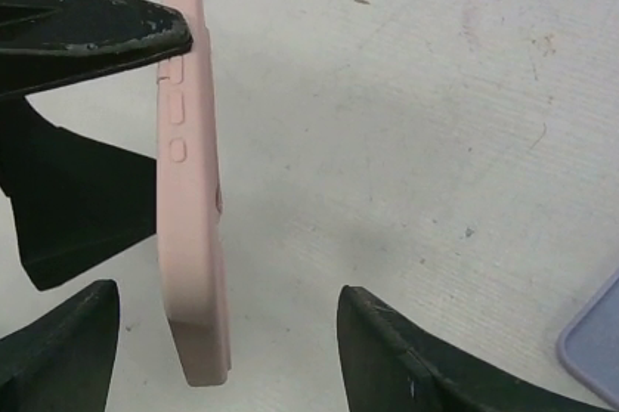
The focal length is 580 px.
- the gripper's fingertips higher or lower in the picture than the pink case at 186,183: lower
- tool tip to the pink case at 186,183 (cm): 3.3
